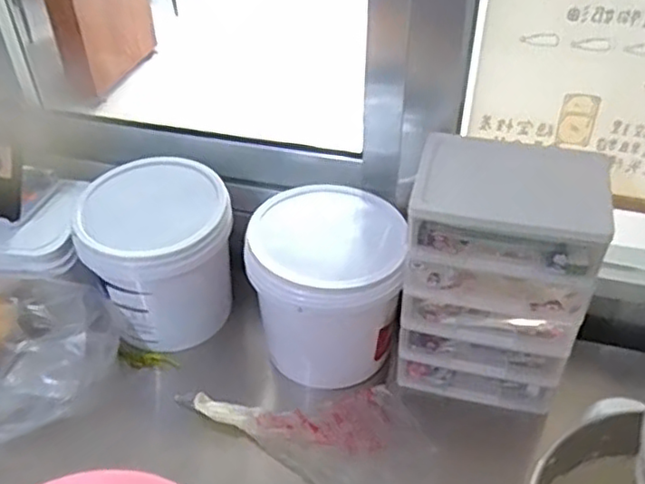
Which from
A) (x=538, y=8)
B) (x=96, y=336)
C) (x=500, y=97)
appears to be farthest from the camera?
(x=96, y=336)

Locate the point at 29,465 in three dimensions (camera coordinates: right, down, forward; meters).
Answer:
(-0.365, 0.278, 0.816)

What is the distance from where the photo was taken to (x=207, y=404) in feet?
2.639

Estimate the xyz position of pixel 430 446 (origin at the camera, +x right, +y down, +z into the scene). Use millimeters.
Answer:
(127, 239, 767)

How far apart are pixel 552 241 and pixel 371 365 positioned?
0.305 meters

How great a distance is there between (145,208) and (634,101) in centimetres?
60.9

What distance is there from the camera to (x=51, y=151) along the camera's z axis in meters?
0.915

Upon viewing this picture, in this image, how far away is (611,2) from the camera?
66.5cm

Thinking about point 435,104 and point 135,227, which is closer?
point 435,104

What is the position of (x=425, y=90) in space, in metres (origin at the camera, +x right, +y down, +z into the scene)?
(0.122, -0.181, 0.779)

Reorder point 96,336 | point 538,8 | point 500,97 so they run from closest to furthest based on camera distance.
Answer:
point 538,8 < point 500,97 < point 96,336

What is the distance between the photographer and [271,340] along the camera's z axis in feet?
2.698

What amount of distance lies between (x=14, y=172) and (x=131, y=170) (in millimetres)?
168

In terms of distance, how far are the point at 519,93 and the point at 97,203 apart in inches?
21.25

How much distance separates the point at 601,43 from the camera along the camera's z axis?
27.16 inches

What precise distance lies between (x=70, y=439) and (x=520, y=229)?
610mm

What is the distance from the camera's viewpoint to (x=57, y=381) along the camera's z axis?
2.479 feet

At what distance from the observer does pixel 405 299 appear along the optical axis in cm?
76.4

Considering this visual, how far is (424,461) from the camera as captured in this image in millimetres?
748

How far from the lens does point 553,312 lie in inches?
27.60

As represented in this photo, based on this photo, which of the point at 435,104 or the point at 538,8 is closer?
the point at 538,8

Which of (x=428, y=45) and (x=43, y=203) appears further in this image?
(x=43, y=203)

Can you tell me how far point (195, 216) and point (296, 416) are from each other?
0.297m
